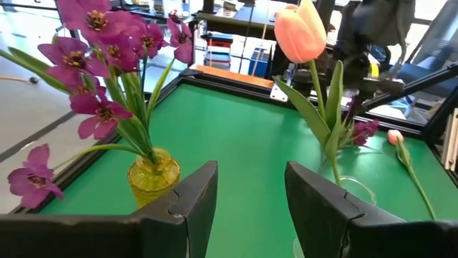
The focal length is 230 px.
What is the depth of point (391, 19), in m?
0.311
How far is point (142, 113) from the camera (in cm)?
24.9
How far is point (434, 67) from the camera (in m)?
2.191
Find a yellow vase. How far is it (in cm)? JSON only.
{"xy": [152, 175], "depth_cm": 31.5}
